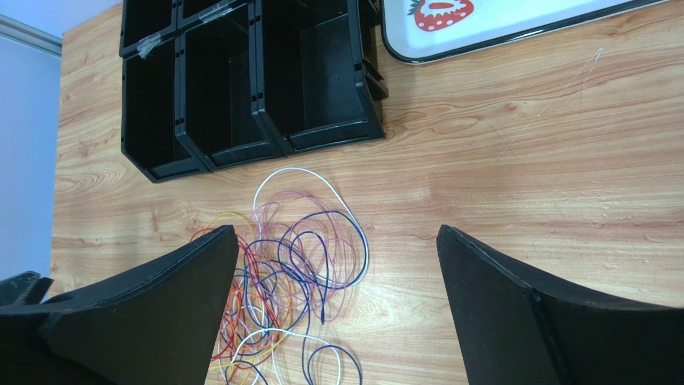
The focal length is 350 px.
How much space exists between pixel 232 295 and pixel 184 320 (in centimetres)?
38.9

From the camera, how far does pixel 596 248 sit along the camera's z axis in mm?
286

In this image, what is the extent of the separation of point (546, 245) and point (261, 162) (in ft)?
1.106

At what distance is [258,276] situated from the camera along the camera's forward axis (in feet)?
1.445

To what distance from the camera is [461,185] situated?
34.0 centimetres

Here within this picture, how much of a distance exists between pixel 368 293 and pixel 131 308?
12.68 inches

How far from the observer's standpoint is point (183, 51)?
16.83 inches

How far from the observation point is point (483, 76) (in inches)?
13.31

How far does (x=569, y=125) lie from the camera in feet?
0.991

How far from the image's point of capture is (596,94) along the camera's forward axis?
29.4cm

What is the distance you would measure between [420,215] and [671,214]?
196mm

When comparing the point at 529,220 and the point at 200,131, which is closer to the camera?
the point at 529,220

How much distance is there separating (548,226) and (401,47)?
232 millimetres

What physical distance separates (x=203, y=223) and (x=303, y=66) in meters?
0.262

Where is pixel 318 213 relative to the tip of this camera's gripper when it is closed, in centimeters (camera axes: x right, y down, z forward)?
(-2.2, 0.9, 25.9)

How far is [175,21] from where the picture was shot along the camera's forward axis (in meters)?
0.433

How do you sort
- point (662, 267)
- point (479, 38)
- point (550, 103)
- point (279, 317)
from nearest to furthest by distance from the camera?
point (662, 267)
point (550, 103)
point (479, 38)
point (279, 317)

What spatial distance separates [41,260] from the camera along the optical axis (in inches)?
27.50

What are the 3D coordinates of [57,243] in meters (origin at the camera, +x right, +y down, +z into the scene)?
(-0.556, 0.104, 0.678)

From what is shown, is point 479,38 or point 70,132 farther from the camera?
point 70,132

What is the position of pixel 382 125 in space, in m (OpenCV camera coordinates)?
(0.050, -0.072, 0.383)

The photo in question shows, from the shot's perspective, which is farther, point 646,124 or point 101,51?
point 101,51

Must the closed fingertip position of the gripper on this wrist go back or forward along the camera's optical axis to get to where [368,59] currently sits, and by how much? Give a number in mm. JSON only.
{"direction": "forward", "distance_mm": 174}

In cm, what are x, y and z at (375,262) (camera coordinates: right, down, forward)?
(4.1, 7.8, 37.4)

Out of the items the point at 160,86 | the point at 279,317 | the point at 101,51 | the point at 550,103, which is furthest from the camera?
the point at 101,51

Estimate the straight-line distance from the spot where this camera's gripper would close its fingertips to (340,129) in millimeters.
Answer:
225

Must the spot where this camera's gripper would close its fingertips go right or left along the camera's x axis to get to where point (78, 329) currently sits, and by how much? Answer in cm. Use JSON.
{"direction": "left", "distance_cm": 4.4}
